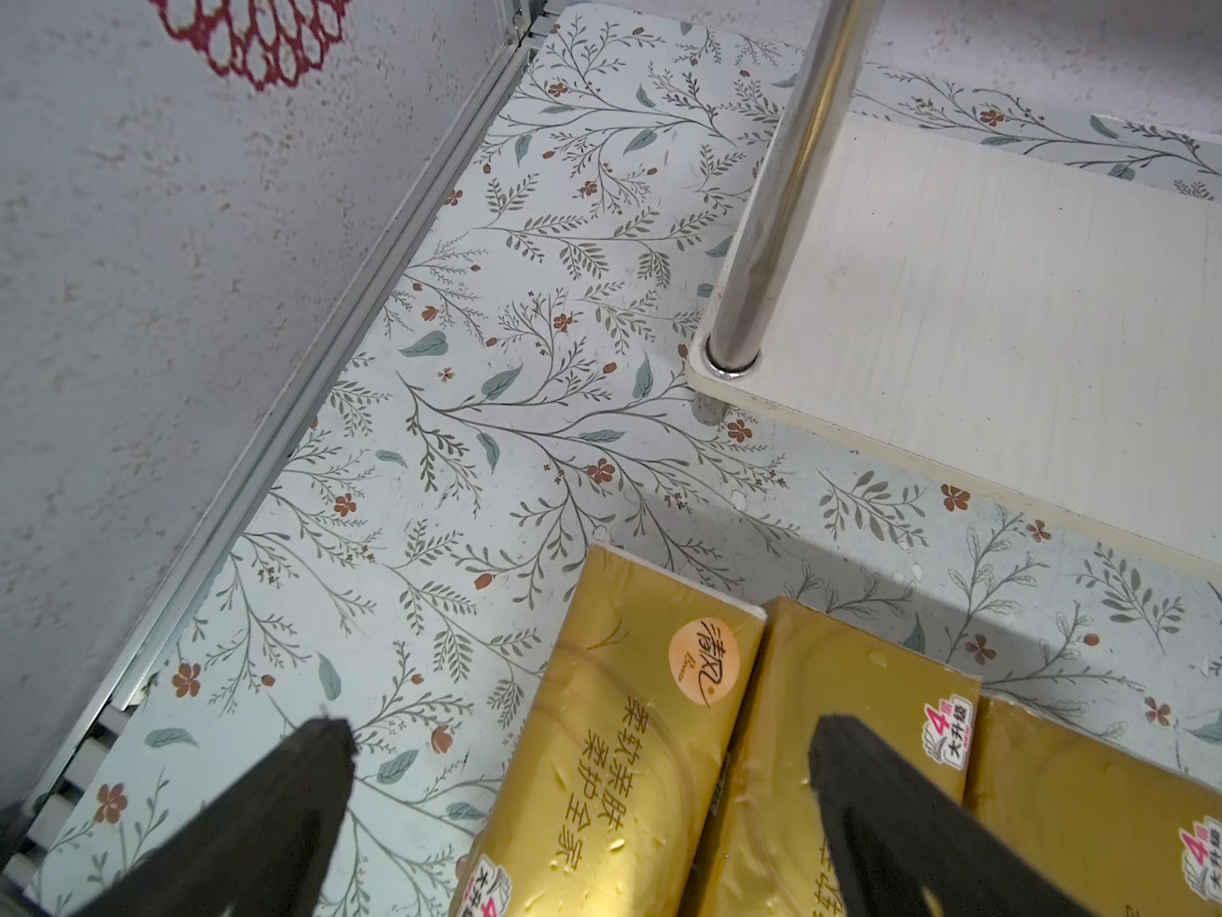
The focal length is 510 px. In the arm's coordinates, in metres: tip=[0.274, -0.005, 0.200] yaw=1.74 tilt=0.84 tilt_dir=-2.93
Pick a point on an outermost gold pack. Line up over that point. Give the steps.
Outermost gold pack: at (586, 845)
Spot straight below the gripper: (610, 703)
Error right in the picture ≈ -0.009 m
Error up in the picture ≈ -0.044 m
Picture right, in the arm's axes = (cos(yaw), sin(yaw)) = (cos(1.74), sin(1.74)) = (-0.168, 0.986)
Picture up, in the arm's axes = (-sin(yaw), cos(yaw)) = (-0.986, -0.168)
Move = error right × picture right + error up × picture up = -0.009 × (-0.168, 0.986) + (-0.044) × (-0.986, -0.168) = (0.045, -0.001) m
New position = tip + move = (0.274, -0.005) + (0.045, -0.001) = (0.319, -0.006) m
Distance to move = √(0.045² + (-0.001)²) = 0.045 m
Lined up before the move (within 0.02 m)? 0.045 ≥ 0.02, so no
